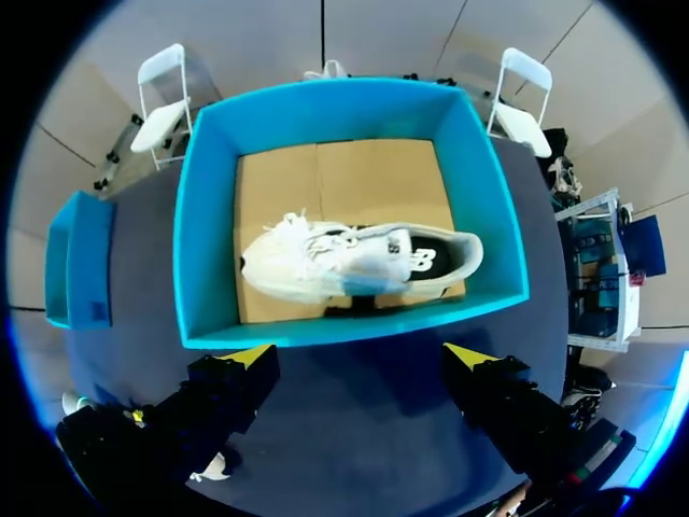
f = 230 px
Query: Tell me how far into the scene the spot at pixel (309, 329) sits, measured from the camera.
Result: 21.9 cm
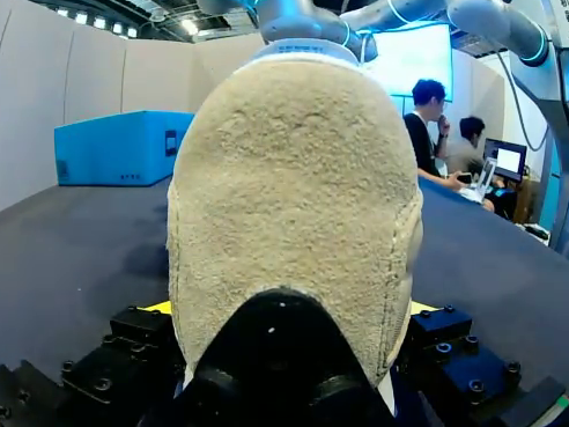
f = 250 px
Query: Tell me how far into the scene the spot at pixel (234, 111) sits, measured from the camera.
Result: 5.9 cm
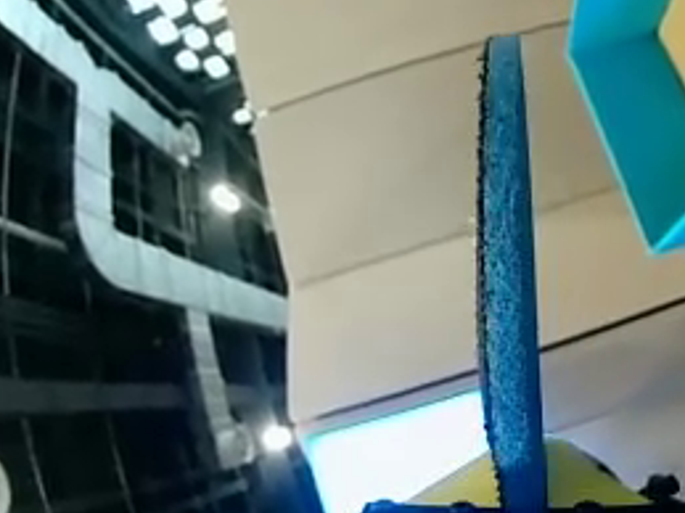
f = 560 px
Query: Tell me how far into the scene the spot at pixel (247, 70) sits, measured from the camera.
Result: 251.3 cm
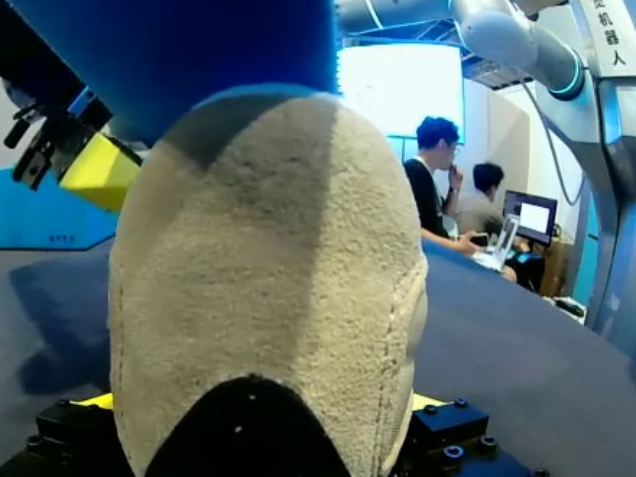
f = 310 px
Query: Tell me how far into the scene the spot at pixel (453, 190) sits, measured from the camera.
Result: 164.9 cm
